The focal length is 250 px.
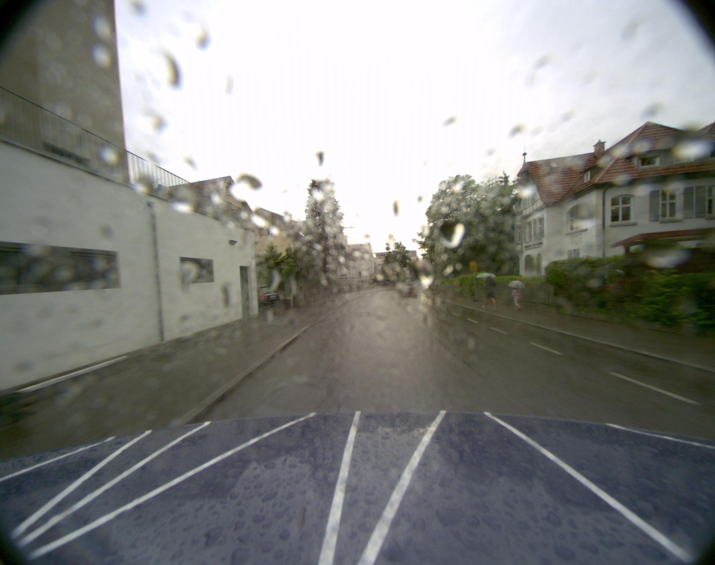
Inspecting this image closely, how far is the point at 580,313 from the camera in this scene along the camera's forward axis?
28.9 feet

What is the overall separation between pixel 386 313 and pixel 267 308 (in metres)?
6.04

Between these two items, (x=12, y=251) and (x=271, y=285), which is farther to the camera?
(x=271, y=285)

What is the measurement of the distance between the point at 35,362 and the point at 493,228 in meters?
38.5

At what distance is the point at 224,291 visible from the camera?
872 cm

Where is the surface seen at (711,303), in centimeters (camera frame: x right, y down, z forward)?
(768, 40, 547)

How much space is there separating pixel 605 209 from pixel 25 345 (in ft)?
86.6

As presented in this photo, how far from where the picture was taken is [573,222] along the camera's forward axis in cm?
2107

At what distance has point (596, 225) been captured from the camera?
690 inches

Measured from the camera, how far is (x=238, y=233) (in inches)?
386

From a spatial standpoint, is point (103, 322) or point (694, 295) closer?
point (103, 322)

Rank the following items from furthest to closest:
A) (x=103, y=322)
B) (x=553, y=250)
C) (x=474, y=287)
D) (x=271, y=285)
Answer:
(x=553, y=250)
(x=474, y=287)
(x=271, y=285)
(x=103, y=322)

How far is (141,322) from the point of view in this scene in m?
5.53

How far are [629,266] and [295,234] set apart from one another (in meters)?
34.3

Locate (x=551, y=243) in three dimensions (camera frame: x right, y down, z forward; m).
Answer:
(16.82, -3.66, 21.99)

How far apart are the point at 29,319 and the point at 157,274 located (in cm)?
242

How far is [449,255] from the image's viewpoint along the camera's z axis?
107ft

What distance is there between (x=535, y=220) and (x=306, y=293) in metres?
22.8

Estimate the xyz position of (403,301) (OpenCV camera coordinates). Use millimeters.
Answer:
(3633, 1312, 20280)

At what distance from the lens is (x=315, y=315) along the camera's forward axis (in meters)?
12.6

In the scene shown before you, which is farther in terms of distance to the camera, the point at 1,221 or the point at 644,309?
the point at 644,309

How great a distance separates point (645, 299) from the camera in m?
6.52

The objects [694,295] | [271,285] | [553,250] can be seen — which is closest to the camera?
[694,295]
